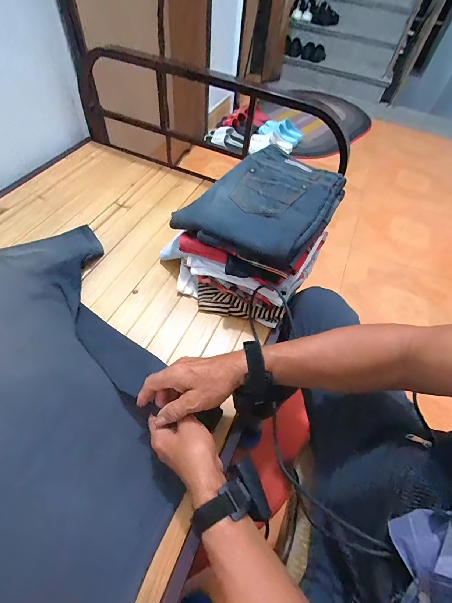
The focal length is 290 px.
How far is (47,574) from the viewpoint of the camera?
359mm

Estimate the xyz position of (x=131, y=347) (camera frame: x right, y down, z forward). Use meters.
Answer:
(-0.170, 0.083, 0.524)

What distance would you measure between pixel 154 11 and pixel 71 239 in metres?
0.872

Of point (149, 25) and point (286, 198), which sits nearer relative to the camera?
point (286, 198)

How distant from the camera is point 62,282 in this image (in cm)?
59.6

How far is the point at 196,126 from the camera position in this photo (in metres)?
1.570

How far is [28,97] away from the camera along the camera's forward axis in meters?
0.762

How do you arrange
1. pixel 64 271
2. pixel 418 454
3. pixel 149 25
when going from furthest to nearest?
pixel 149 25 > pixel 64 271 > pixel 418 454

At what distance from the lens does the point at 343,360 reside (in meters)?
0.353

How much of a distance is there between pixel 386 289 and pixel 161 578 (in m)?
1.265

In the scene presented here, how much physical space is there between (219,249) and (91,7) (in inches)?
39.12

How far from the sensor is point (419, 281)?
132.5cm

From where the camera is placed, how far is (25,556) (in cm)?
36.3

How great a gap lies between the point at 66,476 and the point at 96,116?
3.229 feet

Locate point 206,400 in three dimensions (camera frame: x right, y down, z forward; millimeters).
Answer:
(-25, 126, 370)

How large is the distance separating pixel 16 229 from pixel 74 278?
0.793ft

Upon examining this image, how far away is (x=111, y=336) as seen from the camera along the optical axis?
53.8 centimetres

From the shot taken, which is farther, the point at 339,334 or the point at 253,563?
the point at 339,334

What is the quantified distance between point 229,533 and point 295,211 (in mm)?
482

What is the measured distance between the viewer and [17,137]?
31.79 inches

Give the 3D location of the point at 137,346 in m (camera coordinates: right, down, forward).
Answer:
(-0.161, 0.082, 0.526)

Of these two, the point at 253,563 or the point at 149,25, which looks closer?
the point at 253,563

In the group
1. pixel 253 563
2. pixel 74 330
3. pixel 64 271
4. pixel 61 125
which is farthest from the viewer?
pixel 61 125
